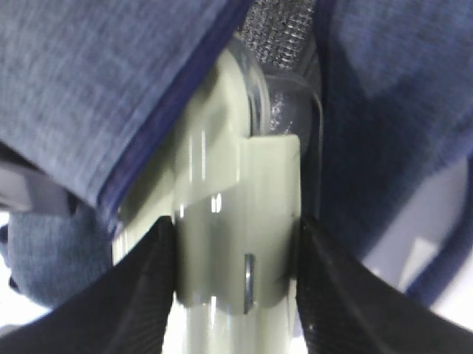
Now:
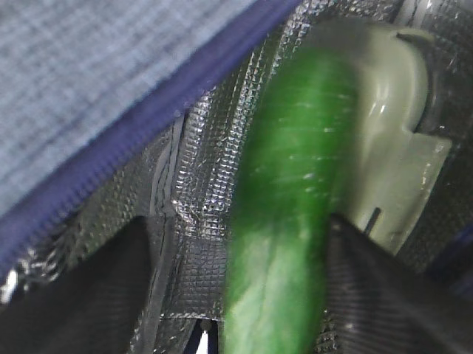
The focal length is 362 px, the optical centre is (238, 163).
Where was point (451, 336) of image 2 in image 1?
on the gripper
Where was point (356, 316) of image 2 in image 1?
on the gripper
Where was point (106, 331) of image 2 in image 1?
on the gripper
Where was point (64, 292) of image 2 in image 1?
on the gripper
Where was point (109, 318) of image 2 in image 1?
on the gripper
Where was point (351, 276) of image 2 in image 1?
on the gripper
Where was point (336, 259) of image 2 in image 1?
on the gripper
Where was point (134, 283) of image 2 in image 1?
on the gripper
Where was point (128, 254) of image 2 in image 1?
on the gripper
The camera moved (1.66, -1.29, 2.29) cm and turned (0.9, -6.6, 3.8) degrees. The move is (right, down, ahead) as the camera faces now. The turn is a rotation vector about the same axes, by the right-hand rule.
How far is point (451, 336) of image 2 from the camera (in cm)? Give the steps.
Same point in image 1: it moves with the camera, so can't triangulate
Estimated depth ≈ 5.9 cm
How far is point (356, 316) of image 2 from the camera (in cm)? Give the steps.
Same point in image 1: it moves with the camera, so can't triangulate
Estimated depth ≈ 9.1 cm
